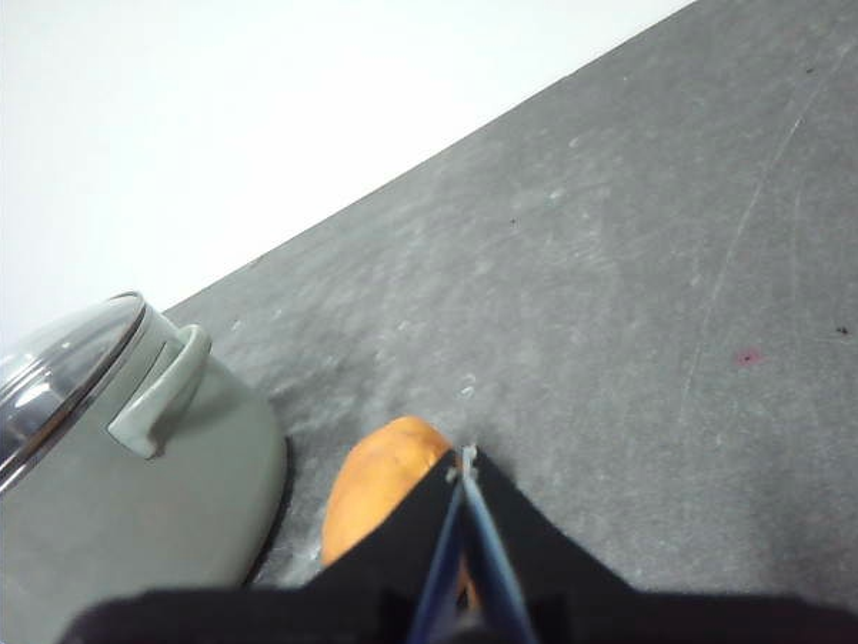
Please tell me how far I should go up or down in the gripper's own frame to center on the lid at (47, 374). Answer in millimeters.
It's 104 mm down in the gripper's frame.
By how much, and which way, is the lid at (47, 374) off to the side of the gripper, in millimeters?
Close to 275 mm to the left.
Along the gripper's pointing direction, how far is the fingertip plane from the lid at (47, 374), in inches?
Approximately 10.9 in.
